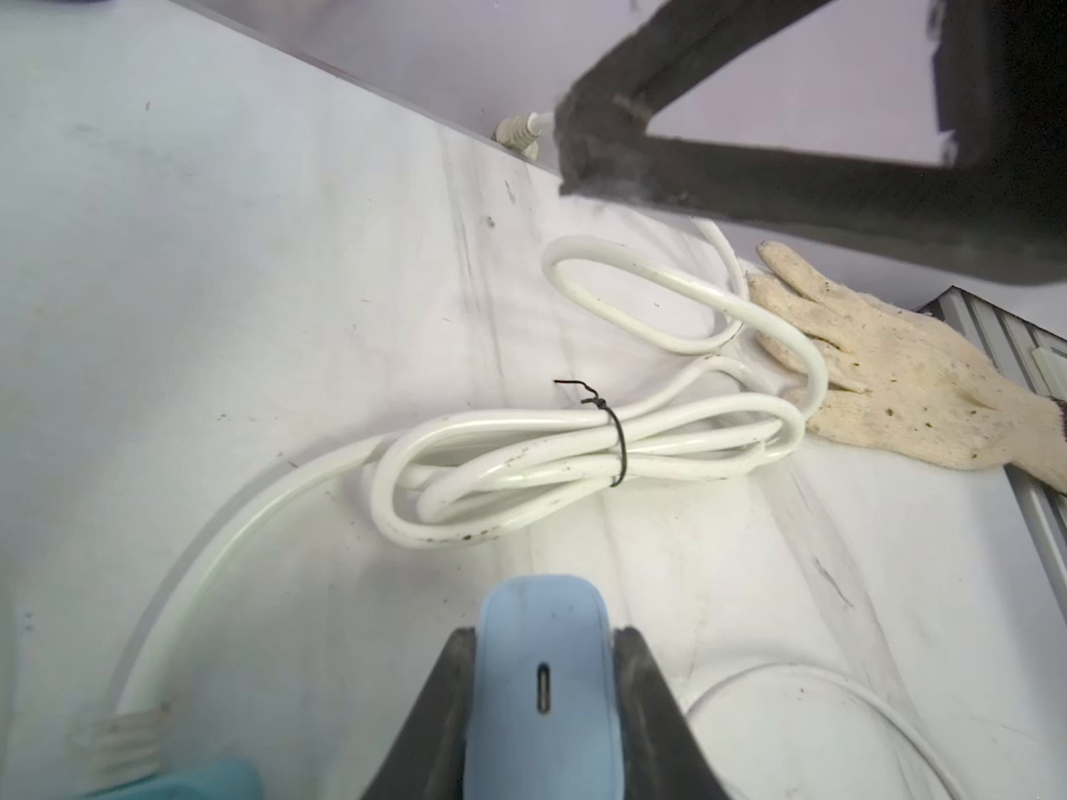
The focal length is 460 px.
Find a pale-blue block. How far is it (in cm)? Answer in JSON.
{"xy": [540, 694], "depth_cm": 8.1}
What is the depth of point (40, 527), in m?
0.124
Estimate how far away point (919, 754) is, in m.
0.165
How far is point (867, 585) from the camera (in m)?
0.195
